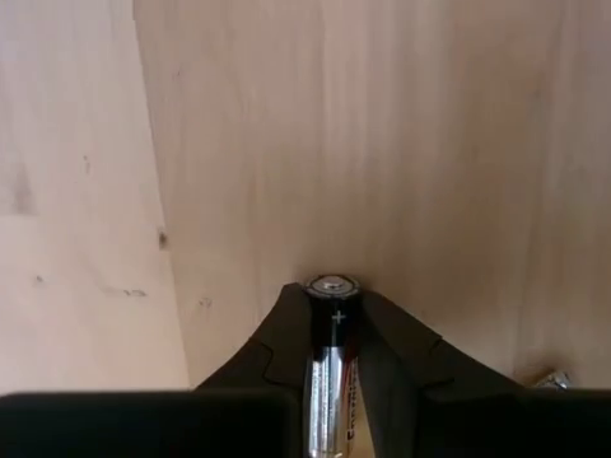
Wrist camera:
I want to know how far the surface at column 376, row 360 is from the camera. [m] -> 0.080 m.
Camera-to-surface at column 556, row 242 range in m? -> 0.073 m.
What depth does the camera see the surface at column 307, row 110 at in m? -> 0.079 m.
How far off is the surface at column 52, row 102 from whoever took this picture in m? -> 0.096 m.
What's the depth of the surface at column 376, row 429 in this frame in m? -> 0.084 m.
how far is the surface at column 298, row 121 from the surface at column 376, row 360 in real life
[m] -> 0.049 m.
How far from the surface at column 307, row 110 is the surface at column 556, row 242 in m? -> 0.051 m.
